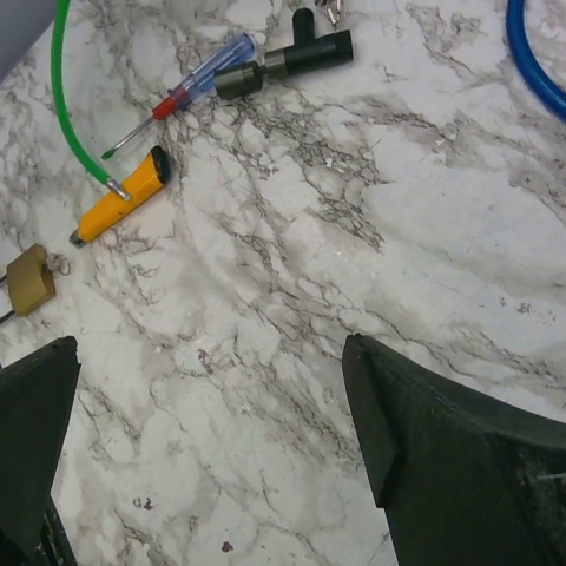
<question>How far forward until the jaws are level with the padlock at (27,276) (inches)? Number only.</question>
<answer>10.0</answer>
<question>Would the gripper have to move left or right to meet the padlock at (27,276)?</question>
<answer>left</answer>
